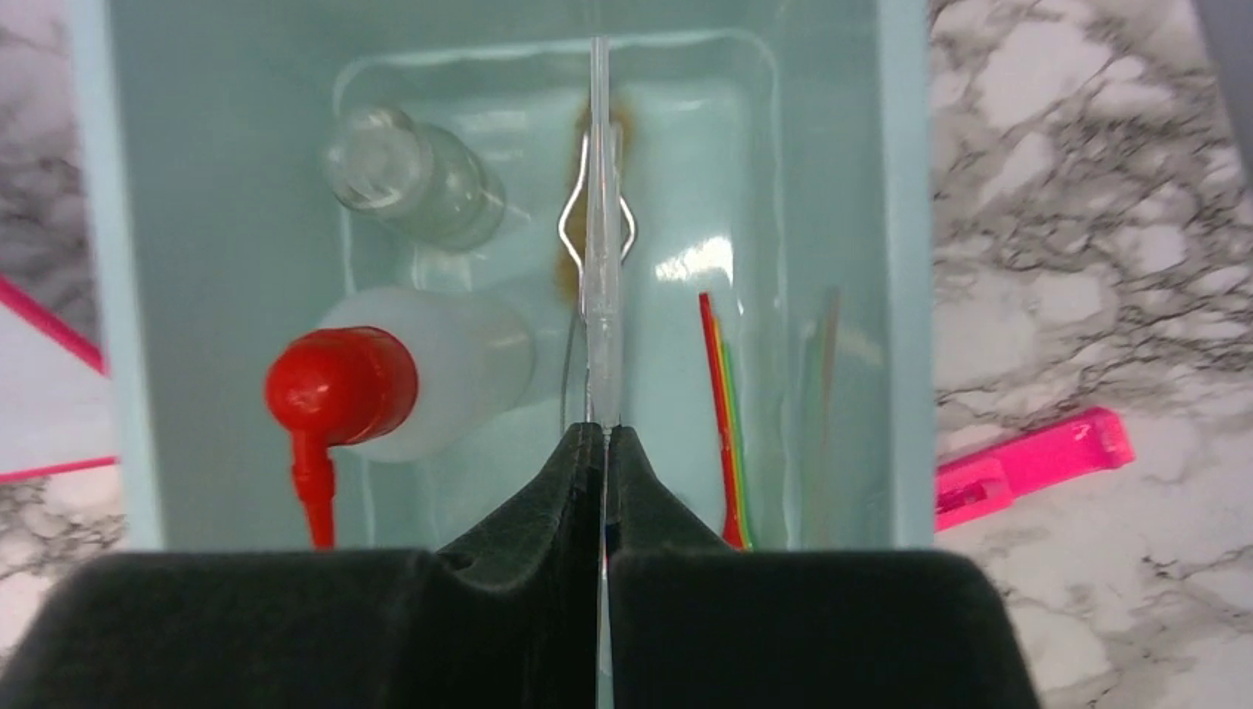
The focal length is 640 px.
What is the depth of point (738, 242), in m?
0.293
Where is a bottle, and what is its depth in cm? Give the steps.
Location: (407, 176)
Endpoints: (394, 227), (440, 128)
Size in the image = √((440 − 394)² + (227 − 128)²) = 109 px
Physical size ≈ 4.0 cm
Depth = focal length × physical size ÷ size in the image = 640 × 4.0 ÷ 109 = 23.5 cm
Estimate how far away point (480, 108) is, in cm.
29.2
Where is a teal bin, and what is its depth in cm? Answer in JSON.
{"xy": [772, 89], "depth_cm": 25.6}
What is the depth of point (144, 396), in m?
0.169
